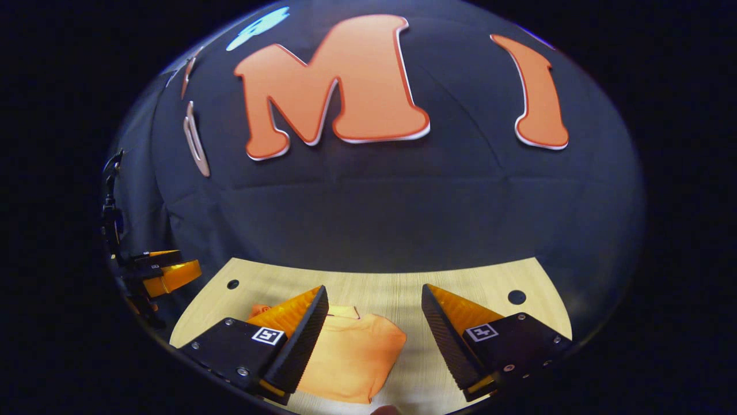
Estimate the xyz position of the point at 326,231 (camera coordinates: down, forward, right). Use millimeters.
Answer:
(46, 400, -94)

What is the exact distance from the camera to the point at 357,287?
43.6 centimetres

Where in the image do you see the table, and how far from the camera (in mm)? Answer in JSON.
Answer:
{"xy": [379, 285], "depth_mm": 436}

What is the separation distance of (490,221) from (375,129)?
0.294 m

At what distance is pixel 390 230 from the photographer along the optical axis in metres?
0.369

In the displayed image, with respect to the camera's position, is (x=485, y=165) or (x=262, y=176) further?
(x=262, y=176)

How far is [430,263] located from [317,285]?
302 mm

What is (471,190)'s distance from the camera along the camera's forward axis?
0.940ft

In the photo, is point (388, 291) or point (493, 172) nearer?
point (493, 172)

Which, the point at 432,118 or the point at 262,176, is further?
the point at 262,176

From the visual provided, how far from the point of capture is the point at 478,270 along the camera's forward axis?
1.367 ft

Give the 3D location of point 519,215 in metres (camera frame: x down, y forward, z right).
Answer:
(0.005, 0.294, 0.315)

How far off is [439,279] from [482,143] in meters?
0.369

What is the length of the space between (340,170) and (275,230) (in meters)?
0.269

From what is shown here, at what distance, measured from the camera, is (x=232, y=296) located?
1.261ft

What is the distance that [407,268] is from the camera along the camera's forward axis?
0.443 m

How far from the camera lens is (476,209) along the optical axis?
1.008 feet

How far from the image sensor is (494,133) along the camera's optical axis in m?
0.218
